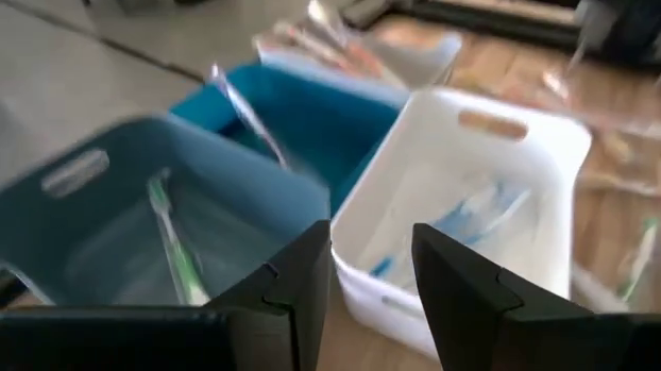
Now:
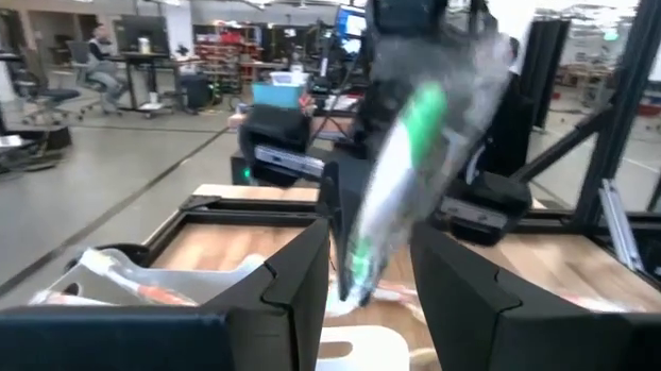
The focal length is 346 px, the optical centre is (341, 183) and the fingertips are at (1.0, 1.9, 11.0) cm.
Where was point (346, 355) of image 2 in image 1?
[521, 140]
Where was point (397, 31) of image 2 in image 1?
out of view
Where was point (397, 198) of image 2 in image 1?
out of view
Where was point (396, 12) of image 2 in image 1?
out of view
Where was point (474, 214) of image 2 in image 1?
out of view
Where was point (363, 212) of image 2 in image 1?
out of view
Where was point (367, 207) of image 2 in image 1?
out of view
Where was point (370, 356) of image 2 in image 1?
[545, 145]
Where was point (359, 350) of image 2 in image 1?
[535, 138]
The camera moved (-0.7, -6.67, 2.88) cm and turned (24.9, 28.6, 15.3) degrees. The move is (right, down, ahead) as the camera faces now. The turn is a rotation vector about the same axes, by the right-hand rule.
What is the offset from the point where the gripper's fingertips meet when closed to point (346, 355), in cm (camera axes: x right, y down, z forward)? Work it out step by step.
Same point in image 1: (521, 140)
Lens distortion: small
Corrected for the turn = (521, 140) rotated by (-24.9, -28.6, -15.3) degrees = (339, 271)
Disparity in y = 271 - 355 = -84 px
Pixels from centre = 271 - 183 = 88 px
Depth = (focal length × move down - pixels from centre × move ahead) / disparity = (346 × (-6.67) - 88 × 2.88) / (-84) = (-2307.82 - 253.44) / (-84) = -2561.26 / (-84) = 30.5 cm
Right of the camera ≈ 0.5 cm
Down from the camera ≈ 15.3 cm
From the fingertips = (right, down, depth) - fingertips = (0.5, 15.3, 30.5) - (1.0, 1.9, 11.0) = (-0.5, 13.4, 19.5) cm
Between the fingers? no
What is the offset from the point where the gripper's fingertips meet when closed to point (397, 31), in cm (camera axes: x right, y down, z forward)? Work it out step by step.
Same point in image 1: out of view, so can't triangulate
Depth by eye ≈ 21.9 cm
Right of the camera = (x - centre x) × depth / focal length = (397 - 341) × 21.9 / 346 = 3.5 cm
Down from the camera = (y - centre y) × depth / focal length = (31 - 183) × 21.9 / 346 = -9.6 cm
From the fingertips = (right, down, depth) - fingertips = (3.5, -9.6, 21.9) - (1.0, 1.9, 11.0) = (2.5, -11.5, 10.9) cm
Between the fingers? no
